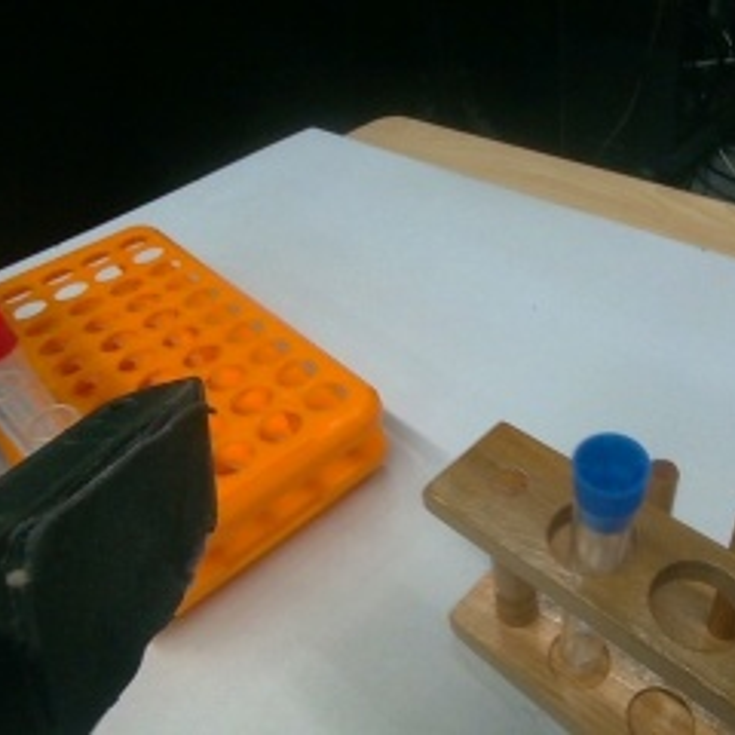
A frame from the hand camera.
Benchmarked against the orange rack near (127, 316), is the brown wooden tube stand near (696, 681) farther or closer from the viewer's standpoint?
A: farther B: closer
B
Tell me whether the blue cap near (610, 457) has to head closer to the camera or farther from the camera to reach the orange rack near (127, 316).
A: farther B: closer
A
Would moving the orange rack near (127, 316) left or right bring it to the horizontal centre of the image?
A: left B: right
B
